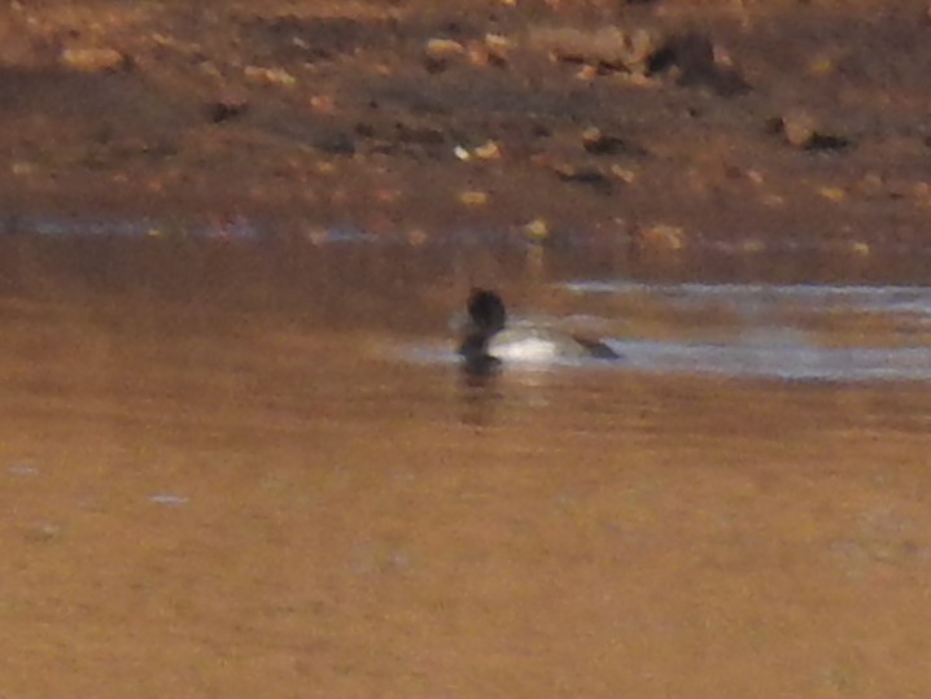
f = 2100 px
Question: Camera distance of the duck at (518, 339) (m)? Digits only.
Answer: 4.94

